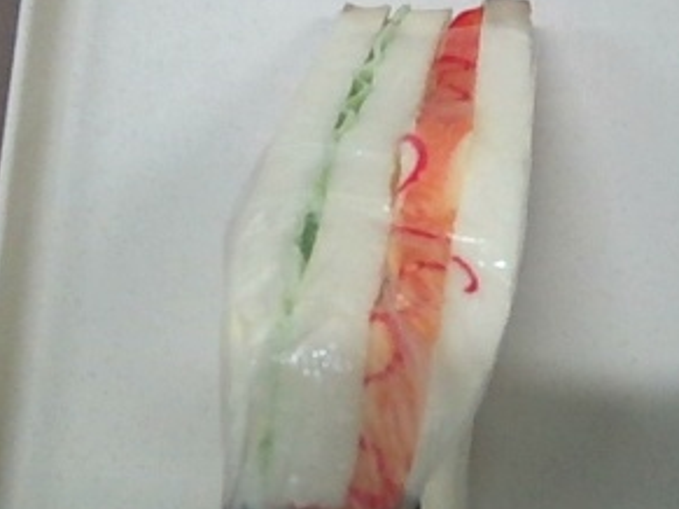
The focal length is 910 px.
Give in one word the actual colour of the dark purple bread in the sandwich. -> White
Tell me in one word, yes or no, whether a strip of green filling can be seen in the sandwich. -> Yes
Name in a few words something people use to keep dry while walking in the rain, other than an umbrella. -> A waterproof raincoat
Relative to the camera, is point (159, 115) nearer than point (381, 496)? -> no
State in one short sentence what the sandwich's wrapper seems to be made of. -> The wrapper seems to be made of clear plastic.
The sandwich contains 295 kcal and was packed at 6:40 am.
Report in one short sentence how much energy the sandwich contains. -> The sandwich contains 295 kcal.
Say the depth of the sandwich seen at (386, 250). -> 14.6 centimetres
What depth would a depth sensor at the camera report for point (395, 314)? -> 13.9 centimetres
